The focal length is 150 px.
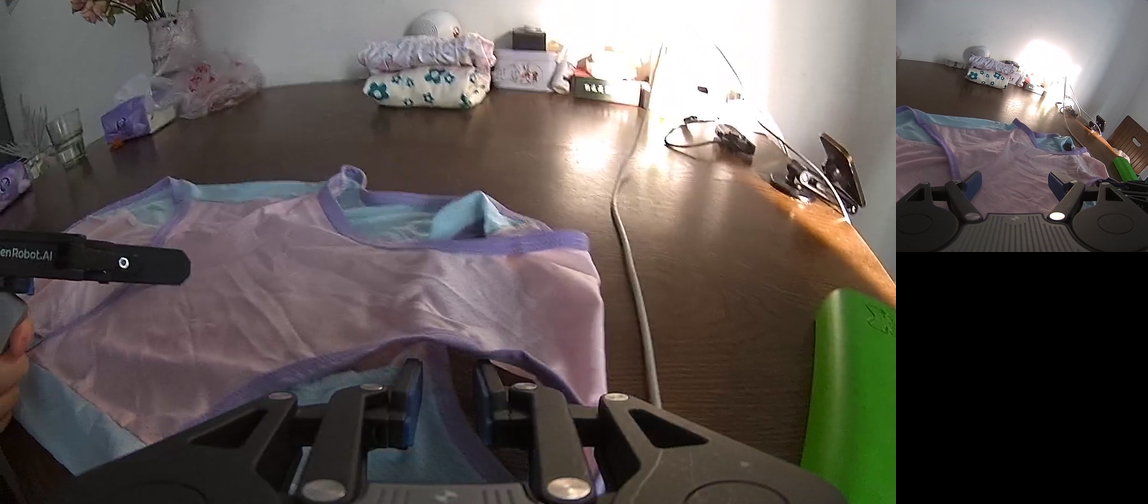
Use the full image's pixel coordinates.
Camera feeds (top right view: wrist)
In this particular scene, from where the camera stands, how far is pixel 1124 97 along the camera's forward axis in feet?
3.275

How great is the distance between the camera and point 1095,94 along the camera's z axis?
2.994 feet

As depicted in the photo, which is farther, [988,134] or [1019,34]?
[1019,34]

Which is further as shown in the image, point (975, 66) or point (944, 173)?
point (975, 66)

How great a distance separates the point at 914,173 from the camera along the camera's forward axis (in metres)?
0.114

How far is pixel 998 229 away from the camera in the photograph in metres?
0.043

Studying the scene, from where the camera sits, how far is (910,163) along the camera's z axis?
121 millimetres

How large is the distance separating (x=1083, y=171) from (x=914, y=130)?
0.297 m

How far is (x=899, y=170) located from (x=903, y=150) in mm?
32

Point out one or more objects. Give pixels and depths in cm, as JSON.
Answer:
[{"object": "dark wooden table", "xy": [938, 87], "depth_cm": 32.2}]

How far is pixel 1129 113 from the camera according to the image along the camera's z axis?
3.380ft

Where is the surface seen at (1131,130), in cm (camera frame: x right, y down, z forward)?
(76.3, 0.9, 78.7)

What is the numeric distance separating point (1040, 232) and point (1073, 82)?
2.928ft

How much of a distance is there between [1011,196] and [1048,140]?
176 mm

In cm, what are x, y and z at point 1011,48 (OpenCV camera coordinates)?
(-4.7, -38.0, 63.0)

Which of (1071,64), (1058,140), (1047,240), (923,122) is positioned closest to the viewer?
(1047,240)

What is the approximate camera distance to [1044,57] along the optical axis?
0.694 m

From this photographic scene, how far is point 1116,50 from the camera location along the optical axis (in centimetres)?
74.2
